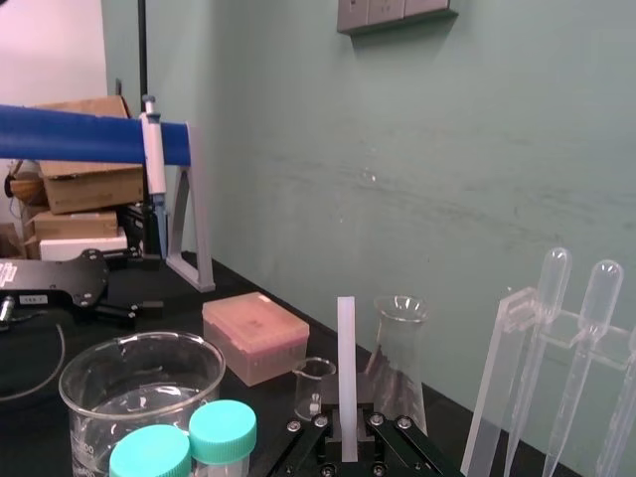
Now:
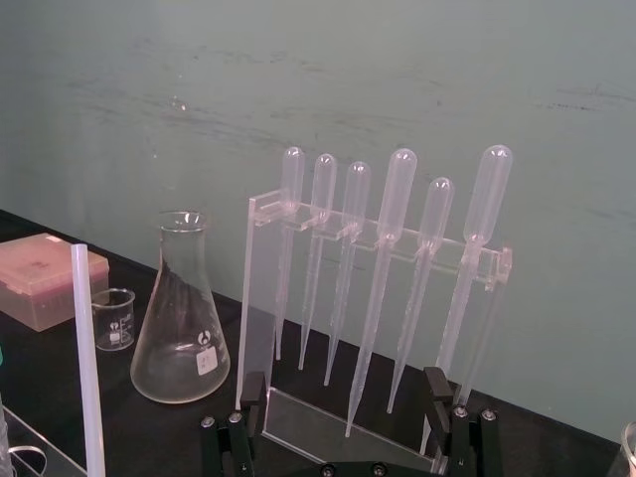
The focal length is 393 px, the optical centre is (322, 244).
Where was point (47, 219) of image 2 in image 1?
[242, 268]
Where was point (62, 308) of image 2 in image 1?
[267, 367]
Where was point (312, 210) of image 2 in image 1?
[581, 322]
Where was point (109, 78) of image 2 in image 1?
[310, 152]
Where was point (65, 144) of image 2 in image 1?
[266, 207]
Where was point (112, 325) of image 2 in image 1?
[314, 395]
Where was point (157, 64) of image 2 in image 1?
[354, 139]
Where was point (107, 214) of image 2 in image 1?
[292, 270]
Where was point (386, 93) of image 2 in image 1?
[612, 166]
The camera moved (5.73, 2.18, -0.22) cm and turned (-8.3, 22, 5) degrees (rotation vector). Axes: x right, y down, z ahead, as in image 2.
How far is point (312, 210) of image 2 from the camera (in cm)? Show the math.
Same point in image 1: (581, 322)
Lens distortion: small
With the camera's turn undone = (581, 322) rotated by (8.3, -22, -5) degrees = (402, 243)
Parallax in x = 402 - 312 = 90 px
Pixels from centre = 402 - 322 = 80 px
Depth = (focal length · move right - pixels from centre · move ahead) / parallax = (393 · 5.73 - 80 · (-0.22)) / 90 = (2251.89 - (-17.6)) / 90 = 2269.49 / 90 = 25.2 cm
